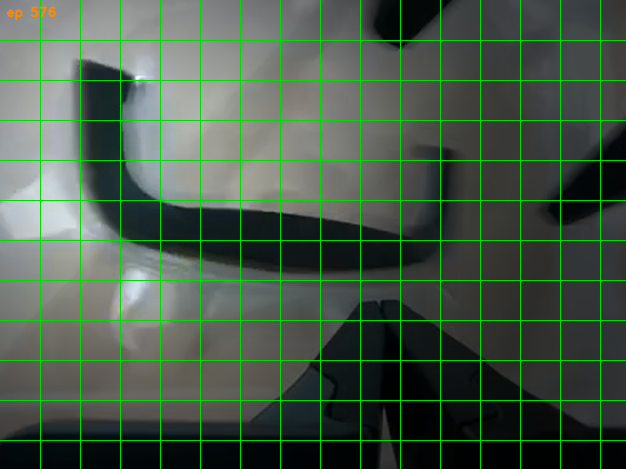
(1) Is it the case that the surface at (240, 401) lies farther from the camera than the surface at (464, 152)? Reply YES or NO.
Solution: NO
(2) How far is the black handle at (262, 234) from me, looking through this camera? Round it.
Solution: 13 centimeters
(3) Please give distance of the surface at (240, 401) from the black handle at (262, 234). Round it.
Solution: 4 centimeters
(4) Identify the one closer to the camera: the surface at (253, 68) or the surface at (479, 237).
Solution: the surface at (253, 68)
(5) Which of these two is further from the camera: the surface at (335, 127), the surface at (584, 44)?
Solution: the surface at (584, 44)
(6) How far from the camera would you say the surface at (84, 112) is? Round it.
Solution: 11 centimeters
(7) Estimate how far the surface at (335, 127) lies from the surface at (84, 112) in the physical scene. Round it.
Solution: 7 centimeters
